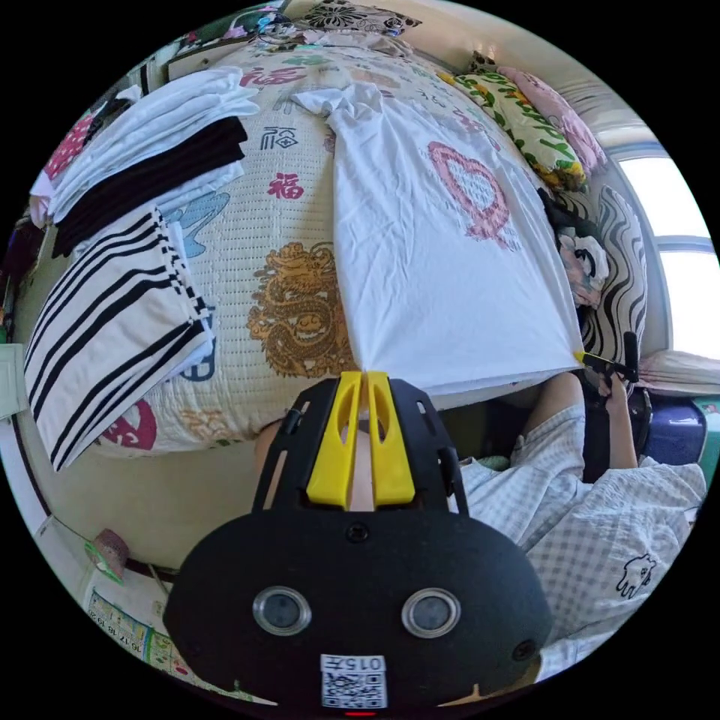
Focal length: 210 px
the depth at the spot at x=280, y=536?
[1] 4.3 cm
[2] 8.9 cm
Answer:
[1] 4.3 cm
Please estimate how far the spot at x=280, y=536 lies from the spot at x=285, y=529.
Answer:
0.3 cm
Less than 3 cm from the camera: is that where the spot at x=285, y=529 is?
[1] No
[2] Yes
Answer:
[1] No
